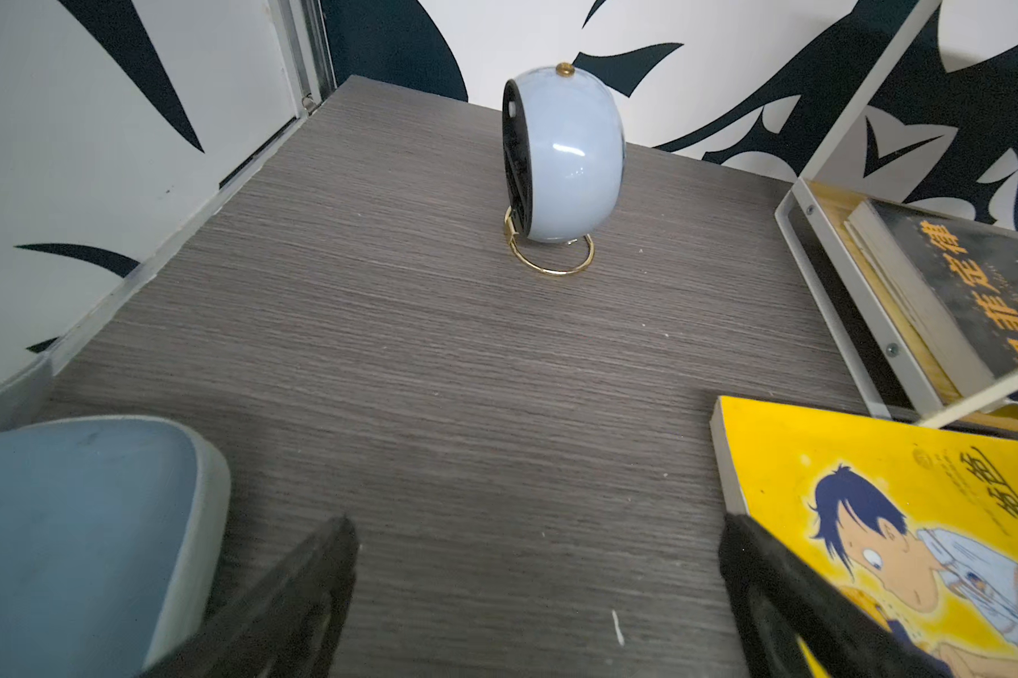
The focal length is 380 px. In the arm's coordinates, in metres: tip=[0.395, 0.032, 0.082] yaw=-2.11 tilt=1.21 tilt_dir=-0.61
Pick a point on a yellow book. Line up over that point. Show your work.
Yellow book: at (898, 528)
Going straight down, the gripper lands at: (502, 594)
Error right in the image ≈ 0.179 m
Error up in the image ≈ 0.024 m
Image right, in the arm's axes = (cos(yaw), sin(yaw)) = (cos(-2.11), sin(-2.11)) = (-0.513, -0.858)
Image up, in the arm's axes = (-sin(yaw), cos(yaw)) = (0.858, -0.513)
Move = error right × image right + error up × image up = 0.179 × (-0.513, -0.858) + 0.024 × (0.858, -0.513) = (-0.071, -0.166) m
Target = tip + move = (0.395, 0.032) + (-0.071, -0.166) = (0.324, -0.134) m
Distance to move = √((-0.071)² + (-0.166)²) = 0.181 m
Lined up before the move (within 0.02 m)? 0.181 ≥ 0.02, so no
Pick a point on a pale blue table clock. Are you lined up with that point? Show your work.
Pale blue table clock: at (561, 161)
Going straight down, the gripper lands at: (502, 594)
Error right in the image ≈ 0.011 m
Error up in the image ≈ 0.155 m
Image right, in the arm's axes = (cos(yaw), sin(yaw)) = (cos(-2.11), sin(-2.11)) = (-0.513, -0.858)
Image up, in the arm's axes = (-sin(yaw), cos(yaw)) = (0.858, -0.513)
Move = error right × image right + error up × image up = 0.011 × (-0.513, -0.858) + 0.155 × (0.858, -0.513) = (0.127, -0.089) m
Target = tip + move = (0.395, 0.032) + (0.127, -0.089) = (0.522, -0.057) m
Distance to move = √(0.127² + (-0.089)²) = 0.155 m
Lined up (within 0.02 m)? 0.155 ≥ 0.02, so no
